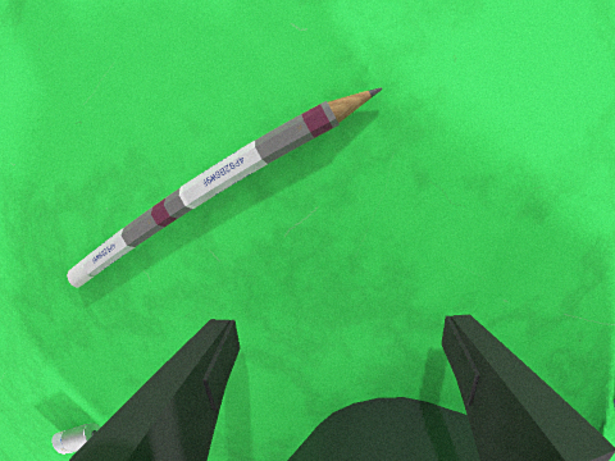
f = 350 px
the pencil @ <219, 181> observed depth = 3.8 inches
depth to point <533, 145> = 3.5 inches
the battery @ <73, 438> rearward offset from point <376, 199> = 1.5 inches
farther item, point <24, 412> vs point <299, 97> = point <24, 412>
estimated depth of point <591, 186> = 3.6 inches
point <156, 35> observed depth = 3.6 inches
